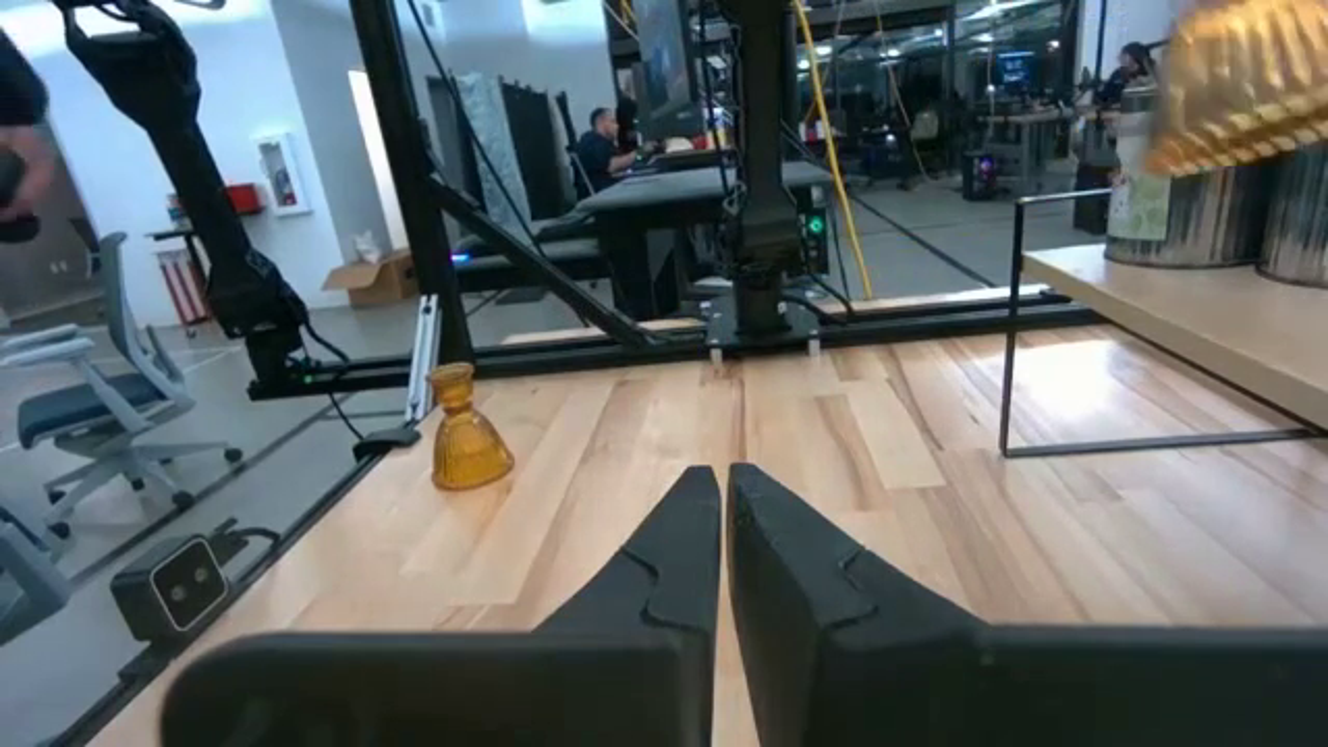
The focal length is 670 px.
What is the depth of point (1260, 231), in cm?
33.3
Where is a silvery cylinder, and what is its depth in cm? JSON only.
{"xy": [1187, 220], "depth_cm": 34.4}
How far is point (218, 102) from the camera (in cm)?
474.5
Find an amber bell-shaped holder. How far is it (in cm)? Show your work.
Location: (472, 457)
Edges: (470, 365), (473, 486)
Size in pixels = sqrt((473 - 470)^2 + (486 - 365)^2) = 121 px
Actual size ≈ 9.7 cm
Distance = focal length * actual size / size in pixels = 670 * 9.7 / 121 = 53.7 cm
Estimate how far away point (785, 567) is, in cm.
7.1
